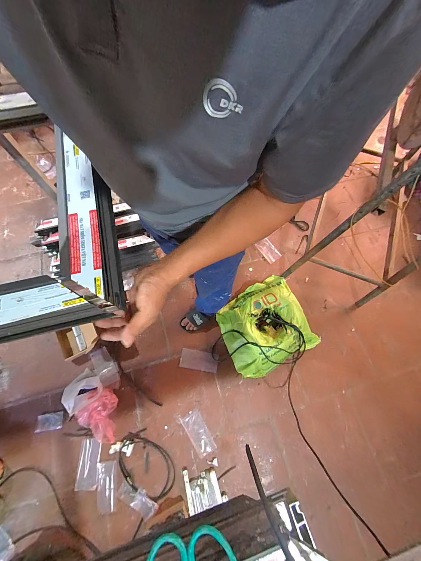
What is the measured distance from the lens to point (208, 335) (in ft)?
3.938

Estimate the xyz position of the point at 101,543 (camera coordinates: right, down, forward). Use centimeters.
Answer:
(-43.8, 105.6, 90.2)

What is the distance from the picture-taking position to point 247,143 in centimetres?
21.3

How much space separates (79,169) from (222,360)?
3.250 feet

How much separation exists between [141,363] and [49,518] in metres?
0.694

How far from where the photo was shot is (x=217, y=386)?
3.656ft

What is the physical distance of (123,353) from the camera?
1.151m

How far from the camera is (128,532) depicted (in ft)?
2.997

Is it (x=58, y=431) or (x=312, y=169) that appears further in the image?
(x=58, y=431)

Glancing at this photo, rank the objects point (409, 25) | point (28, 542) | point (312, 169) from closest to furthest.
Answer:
1. point (409, 25)
2. point (312, 169)
3. point (28, 542)

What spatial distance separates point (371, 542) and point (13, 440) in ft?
5.308

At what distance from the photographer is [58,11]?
0.167 metres

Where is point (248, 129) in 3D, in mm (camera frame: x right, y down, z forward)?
(34, -136, 203)

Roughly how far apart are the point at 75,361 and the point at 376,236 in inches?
71.34

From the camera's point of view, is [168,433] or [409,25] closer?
[409,25]

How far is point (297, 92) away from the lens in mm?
165

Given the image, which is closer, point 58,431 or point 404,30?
point 404,30

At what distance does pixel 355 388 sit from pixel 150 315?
127.1 cm

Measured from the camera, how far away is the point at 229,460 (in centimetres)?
101.8

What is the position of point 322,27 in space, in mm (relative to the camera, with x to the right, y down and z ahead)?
(68, -154, 136)

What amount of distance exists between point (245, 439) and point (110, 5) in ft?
4.307

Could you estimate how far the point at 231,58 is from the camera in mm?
160

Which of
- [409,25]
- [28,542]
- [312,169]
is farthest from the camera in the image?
[28,542]
